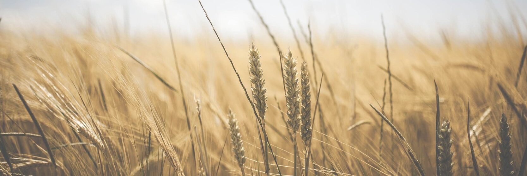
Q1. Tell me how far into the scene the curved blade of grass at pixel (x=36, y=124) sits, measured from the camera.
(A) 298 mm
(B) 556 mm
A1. A

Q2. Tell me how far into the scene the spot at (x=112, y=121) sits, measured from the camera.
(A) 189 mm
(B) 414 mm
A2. B

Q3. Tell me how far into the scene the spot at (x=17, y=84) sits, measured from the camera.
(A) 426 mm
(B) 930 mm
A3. A

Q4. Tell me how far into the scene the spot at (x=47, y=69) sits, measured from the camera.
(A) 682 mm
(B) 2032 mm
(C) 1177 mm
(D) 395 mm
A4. D

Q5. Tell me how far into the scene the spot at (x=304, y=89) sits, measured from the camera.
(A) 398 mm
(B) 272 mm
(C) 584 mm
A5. B

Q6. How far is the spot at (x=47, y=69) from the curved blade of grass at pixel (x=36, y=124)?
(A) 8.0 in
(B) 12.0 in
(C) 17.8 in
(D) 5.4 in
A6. D

